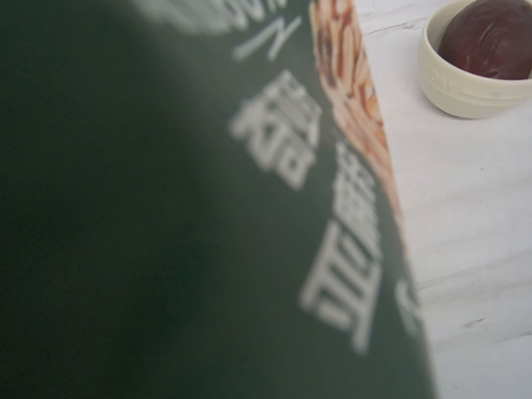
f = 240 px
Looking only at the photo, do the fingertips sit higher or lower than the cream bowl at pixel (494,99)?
lower

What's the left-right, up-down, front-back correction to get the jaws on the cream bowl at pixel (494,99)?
6.4 inches right, 3.1 inches up, 6.0 inches forward

